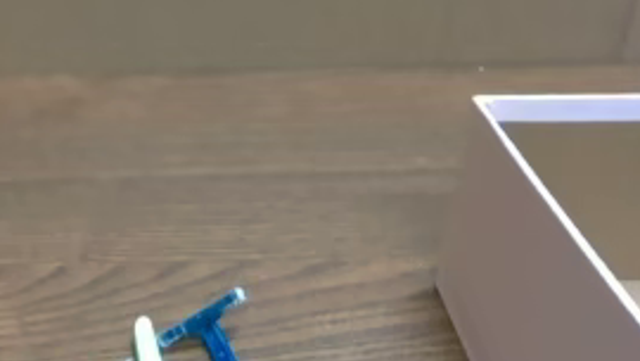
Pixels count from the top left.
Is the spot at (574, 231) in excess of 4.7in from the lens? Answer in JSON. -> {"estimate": true}
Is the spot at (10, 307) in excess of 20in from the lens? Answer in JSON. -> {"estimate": false}
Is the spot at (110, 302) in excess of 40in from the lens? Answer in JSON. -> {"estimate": false}
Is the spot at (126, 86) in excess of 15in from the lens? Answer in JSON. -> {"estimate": true}
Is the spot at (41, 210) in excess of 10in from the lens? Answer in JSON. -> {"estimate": true}
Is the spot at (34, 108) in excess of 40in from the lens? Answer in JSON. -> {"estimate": false}
